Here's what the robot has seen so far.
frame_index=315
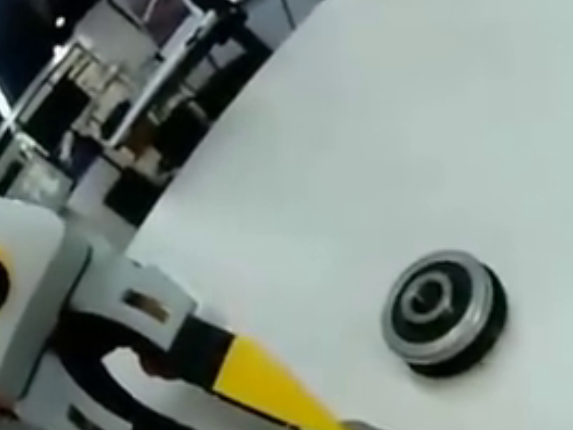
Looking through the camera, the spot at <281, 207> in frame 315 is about 32.0 cm away.
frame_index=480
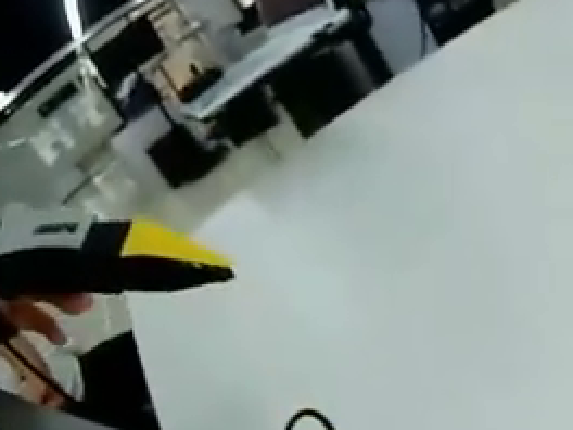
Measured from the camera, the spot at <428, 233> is 29.9 cm away.
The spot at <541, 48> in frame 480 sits 45.6 cm from the camera.
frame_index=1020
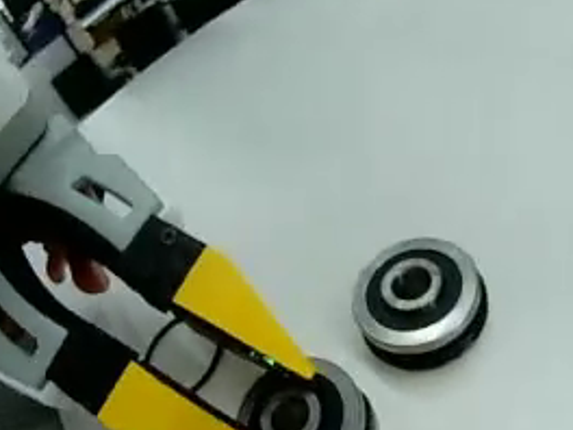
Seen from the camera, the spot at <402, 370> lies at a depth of 13.9 cm.
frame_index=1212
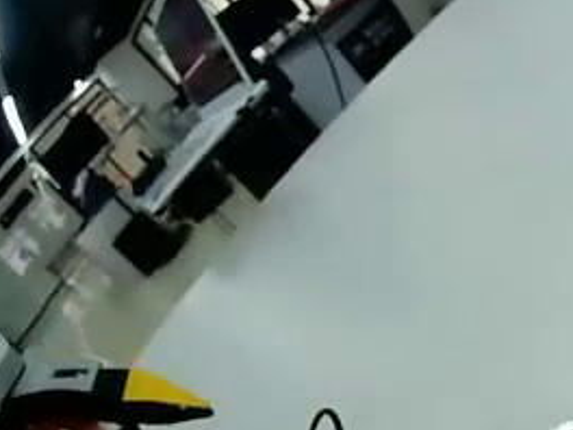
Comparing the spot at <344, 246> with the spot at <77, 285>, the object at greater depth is the spot at <77, 285>.
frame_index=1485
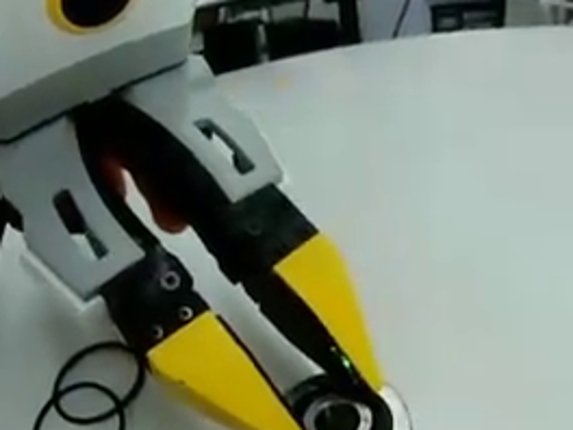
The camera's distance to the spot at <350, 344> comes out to 12.4 cm.
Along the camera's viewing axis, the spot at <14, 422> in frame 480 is 22.8 cm out.
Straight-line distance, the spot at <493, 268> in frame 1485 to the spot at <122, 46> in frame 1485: 17.4 cm.
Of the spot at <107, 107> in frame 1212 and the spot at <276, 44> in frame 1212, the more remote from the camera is the spot at <107, 107> in frame 1212.
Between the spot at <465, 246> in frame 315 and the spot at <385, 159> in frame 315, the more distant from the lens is the spot at <385, 159> in frame 315.
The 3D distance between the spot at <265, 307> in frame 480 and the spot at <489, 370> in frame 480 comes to 18.3 cm.
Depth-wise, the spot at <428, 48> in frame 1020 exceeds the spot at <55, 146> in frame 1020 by 13.3 cm.
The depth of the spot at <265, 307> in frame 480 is 33.5 cm.
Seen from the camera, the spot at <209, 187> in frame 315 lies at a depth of 47.9 cm.
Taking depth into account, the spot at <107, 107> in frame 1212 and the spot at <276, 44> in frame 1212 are 301.7 cm apart.
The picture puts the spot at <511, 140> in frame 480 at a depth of 33.7 cm.
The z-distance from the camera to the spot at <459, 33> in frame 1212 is 64.9 cm.
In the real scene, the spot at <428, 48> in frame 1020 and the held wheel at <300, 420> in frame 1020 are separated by 25.2 cm, point to point.
